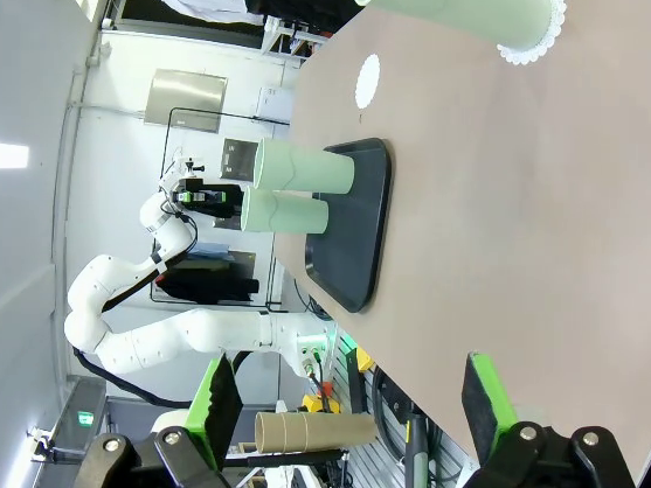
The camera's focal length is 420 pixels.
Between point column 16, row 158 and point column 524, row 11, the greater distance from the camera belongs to point column 16, row 158.
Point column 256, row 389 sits 460 centimetres from the camera.
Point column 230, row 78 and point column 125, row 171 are 145 centimetres apart.
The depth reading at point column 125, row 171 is 403 centimetres.
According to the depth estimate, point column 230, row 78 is 413 centimetres from the camera.
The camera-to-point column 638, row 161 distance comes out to 22 centimetres.
